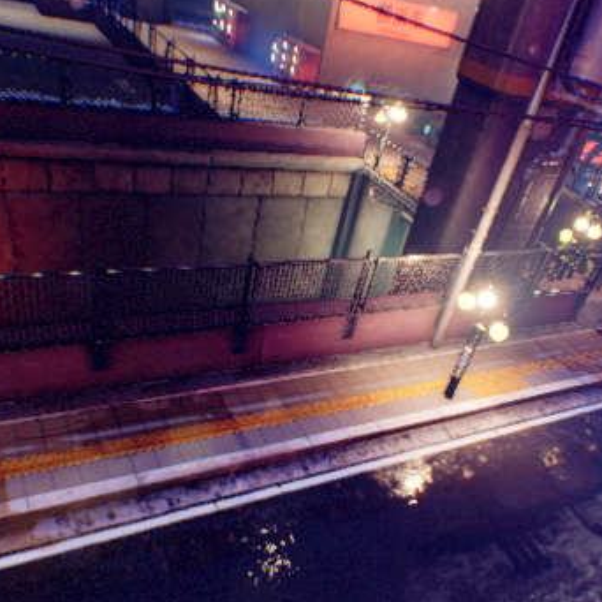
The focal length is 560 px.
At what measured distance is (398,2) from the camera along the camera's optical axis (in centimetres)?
2836

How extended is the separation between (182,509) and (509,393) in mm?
7069

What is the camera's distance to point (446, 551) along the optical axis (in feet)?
25.6

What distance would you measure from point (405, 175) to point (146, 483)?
610 inches

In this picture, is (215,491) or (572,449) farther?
(572,449)

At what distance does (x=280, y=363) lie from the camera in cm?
1057

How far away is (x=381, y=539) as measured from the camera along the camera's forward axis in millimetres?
7777

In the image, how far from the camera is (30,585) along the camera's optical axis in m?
6.32

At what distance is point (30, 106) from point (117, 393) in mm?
11100

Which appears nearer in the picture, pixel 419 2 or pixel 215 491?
pixel 215 491

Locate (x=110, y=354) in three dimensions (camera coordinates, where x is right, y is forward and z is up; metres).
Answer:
(-2.96, 8.84, -0.89)

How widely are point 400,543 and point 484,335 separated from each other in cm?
657

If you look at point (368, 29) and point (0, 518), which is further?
point (368, 29)

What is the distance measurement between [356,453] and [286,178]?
13.8 m

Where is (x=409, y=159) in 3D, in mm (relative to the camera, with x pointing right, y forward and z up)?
(3695, 19804, 4609)

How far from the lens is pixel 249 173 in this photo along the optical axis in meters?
20.3

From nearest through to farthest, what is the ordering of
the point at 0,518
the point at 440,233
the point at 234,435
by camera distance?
the point at 0,518, the point at 234,435, the point at 440,233

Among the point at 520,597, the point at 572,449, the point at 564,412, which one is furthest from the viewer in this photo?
the point at 564,412

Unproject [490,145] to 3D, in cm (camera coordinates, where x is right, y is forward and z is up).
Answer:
(396, 1217, 313)

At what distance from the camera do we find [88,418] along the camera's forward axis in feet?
27.9

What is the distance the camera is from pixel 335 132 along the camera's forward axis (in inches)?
838

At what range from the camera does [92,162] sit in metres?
17.8

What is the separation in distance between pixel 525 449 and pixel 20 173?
15414mm
